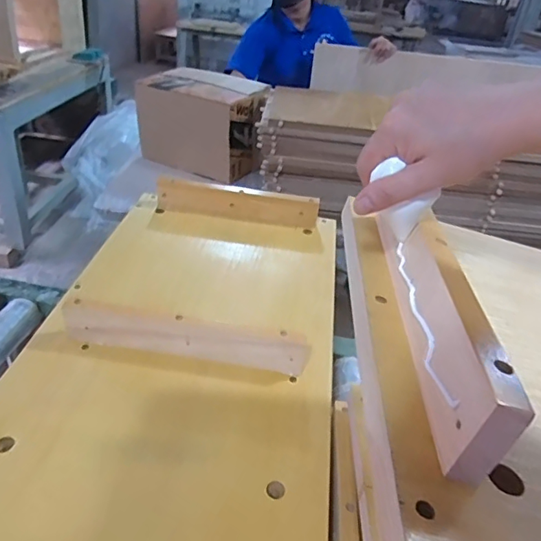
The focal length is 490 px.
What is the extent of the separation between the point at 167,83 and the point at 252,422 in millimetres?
1200

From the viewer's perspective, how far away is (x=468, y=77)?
5.521 ft

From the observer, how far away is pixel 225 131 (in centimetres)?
138.5

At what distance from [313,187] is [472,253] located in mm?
778

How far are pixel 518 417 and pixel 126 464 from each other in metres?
0.412

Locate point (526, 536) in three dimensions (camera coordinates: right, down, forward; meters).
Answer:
(0.122, 0.126, 0.234)

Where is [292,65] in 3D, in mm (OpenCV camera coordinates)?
(80, -734, 1755)

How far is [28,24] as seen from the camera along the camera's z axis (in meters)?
2.376

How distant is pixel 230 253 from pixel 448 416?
63.7 cm

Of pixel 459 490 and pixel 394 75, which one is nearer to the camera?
pixel 459 490

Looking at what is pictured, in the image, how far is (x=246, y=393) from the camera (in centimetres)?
60.5

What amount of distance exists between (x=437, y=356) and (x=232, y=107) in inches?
47.84

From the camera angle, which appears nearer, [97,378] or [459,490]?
[459,490]

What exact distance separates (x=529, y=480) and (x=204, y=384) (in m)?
0.409

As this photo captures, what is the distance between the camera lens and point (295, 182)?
1244 mm

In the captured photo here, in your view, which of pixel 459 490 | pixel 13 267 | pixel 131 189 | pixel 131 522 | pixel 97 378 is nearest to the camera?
pixel 459 490

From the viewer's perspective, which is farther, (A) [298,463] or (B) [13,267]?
(B) [13,267]

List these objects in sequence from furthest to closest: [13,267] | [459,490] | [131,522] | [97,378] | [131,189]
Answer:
[13,267]
[131,189]
[97,378]
[131,522]
[459,490]

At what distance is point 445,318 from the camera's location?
29.5cm

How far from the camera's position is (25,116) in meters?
2.169

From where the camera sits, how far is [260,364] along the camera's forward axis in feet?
2.074

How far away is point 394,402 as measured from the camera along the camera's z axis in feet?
0.947

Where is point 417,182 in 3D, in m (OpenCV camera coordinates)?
(0.102, -0.061, 0.341)
